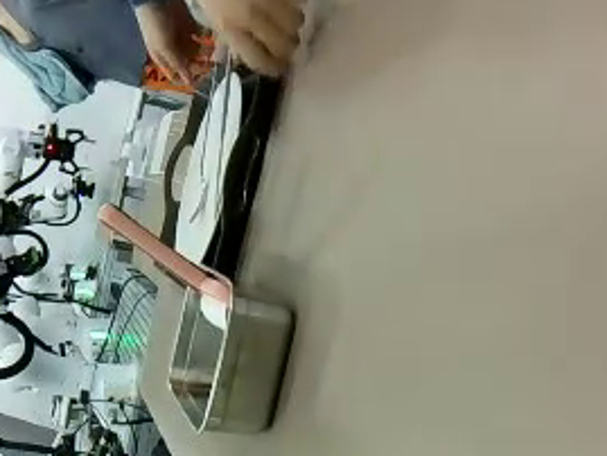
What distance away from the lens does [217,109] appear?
1.034 metres

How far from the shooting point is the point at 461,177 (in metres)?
0.450

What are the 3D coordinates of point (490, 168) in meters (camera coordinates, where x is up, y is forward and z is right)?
(0.033, 0.423, 0.098)

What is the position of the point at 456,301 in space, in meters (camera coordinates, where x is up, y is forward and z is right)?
(-0.037, 0.423, 0.080)

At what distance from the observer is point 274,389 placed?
0.637 metres

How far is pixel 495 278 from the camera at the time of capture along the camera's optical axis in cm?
39.3

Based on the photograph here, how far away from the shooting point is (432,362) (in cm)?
43.0

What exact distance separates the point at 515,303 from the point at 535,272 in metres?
0.019

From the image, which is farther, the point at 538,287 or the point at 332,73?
the point at 332,73

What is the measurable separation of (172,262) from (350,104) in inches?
7.80

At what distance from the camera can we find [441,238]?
457mm

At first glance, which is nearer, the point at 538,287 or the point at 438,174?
the point at 538,287

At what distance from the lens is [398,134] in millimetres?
544

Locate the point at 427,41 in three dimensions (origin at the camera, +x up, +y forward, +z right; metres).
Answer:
(0.125, 0.533, 0.082)

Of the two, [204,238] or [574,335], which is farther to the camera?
[204,238]

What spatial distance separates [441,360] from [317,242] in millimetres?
234

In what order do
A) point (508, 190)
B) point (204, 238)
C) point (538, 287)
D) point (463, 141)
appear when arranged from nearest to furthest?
point (538, 287) → point (508, 190) → point (463, 141) → point (204, 238)

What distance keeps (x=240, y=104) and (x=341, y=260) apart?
0.357m

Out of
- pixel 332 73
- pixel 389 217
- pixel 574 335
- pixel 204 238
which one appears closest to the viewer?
pixel 574 335

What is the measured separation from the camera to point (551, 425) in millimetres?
324

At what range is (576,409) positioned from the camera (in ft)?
1.023

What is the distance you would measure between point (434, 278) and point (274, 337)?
0.212 m

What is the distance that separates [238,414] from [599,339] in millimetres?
371
